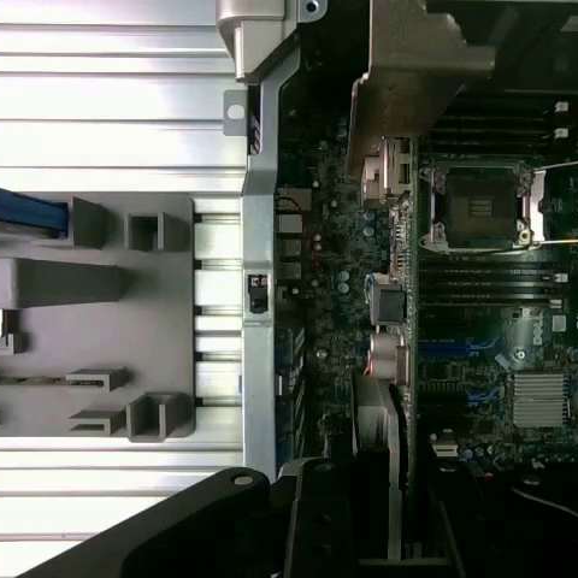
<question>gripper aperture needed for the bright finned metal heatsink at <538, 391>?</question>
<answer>4.2 centimetres</answer>
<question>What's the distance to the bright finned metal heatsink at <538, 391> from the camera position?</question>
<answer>39.0 centimetres</answer>
